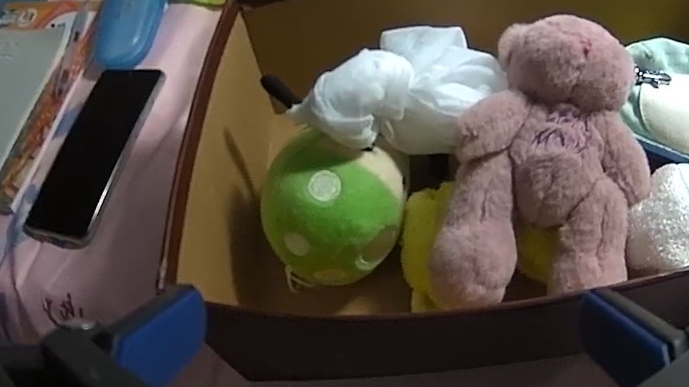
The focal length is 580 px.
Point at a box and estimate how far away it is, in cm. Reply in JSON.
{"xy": [286, 29], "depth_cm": 36.4}
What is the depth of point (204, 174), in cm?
27.8
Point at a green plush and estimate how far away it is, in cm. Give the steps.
Position in the image: (329, 204)
Endpoints: (261, 194), (400, 229)
Apparent size = √((400 - 261)² + (229 - 194)²) = 143 px
True size ≈ 7.1 cm
Depth = focal length · true size / apparent size = 580 · 7.1 / 143 = 28.8 cm
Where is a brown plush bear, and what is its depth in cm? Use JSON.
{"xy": [549, 152], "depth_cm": 26.1}
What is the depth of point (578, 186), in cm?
26.1
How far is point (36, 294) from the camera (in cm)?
36.5
